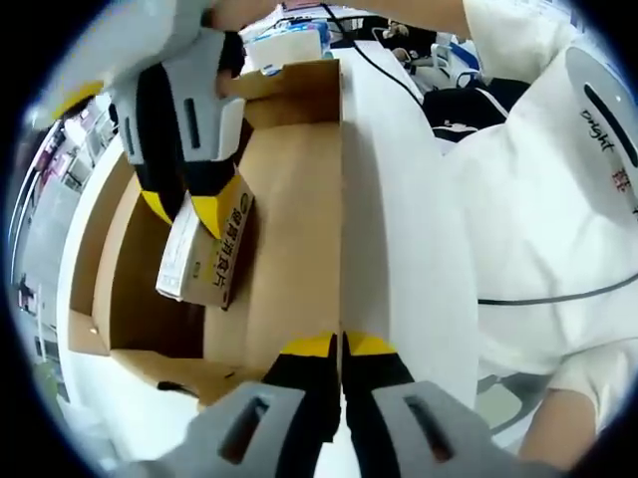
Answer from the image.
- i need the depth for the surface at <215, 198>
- 10.5 cm.
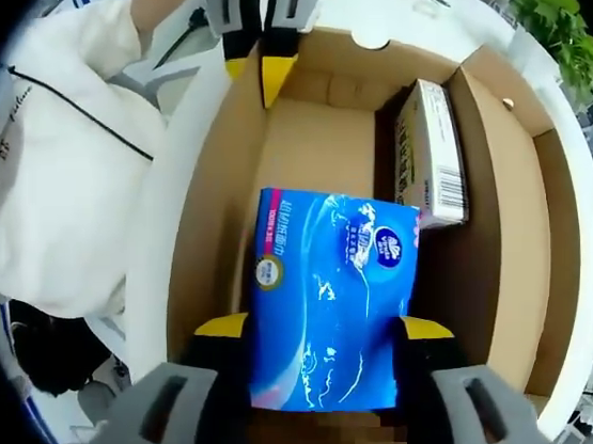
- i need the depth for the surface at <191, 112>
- 21.0 cm.
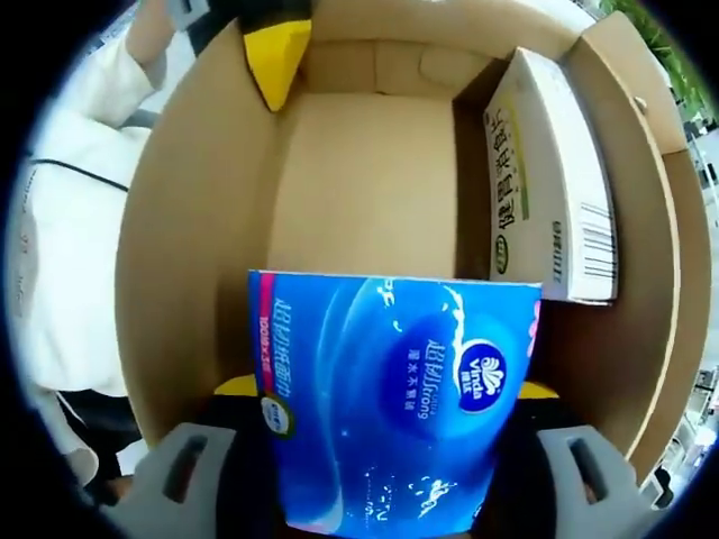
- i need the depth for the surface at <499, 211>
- 10.5 cm.
